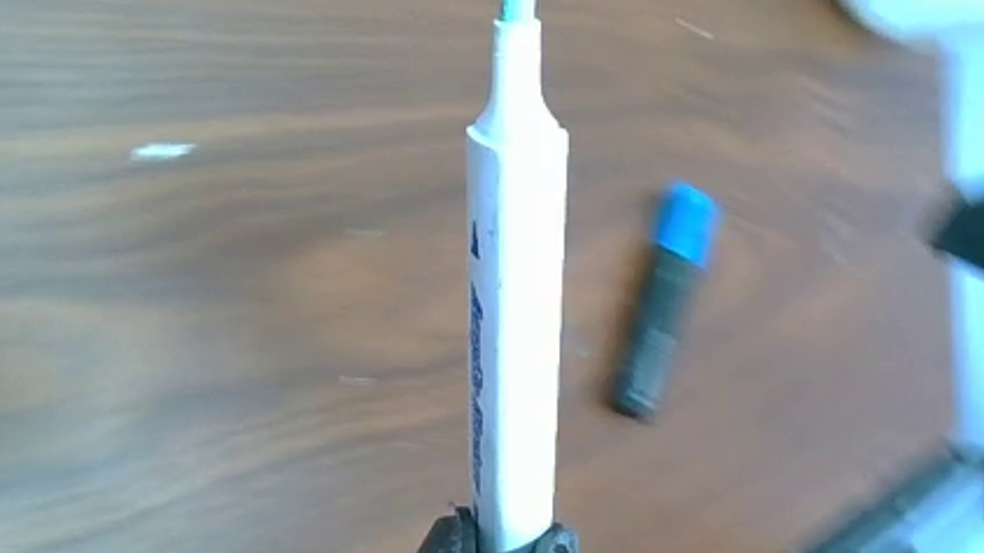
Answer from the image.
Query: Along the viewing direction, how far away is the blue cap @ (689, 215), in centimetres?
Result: roughly 40.4 cm
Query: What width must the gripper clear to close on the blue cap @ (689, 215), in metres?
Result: roughly 0.027 m
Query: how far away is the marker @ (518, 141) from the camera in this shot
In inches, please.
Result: roughly 3.5 in
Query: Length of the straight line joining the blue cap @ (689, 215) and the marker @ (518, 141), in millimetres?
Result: roughly 325 mm
